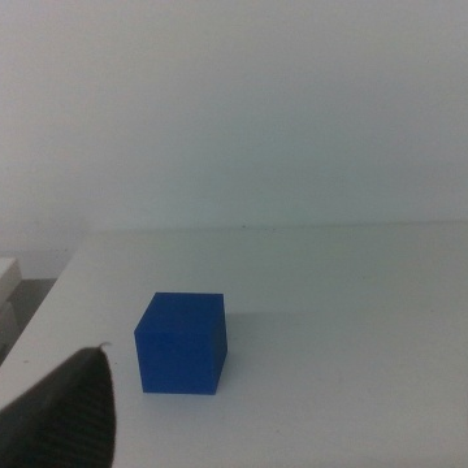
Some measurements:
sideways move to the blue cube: Left by 0.064 meters.
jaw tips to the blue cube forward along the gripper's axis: 0.239 meters.
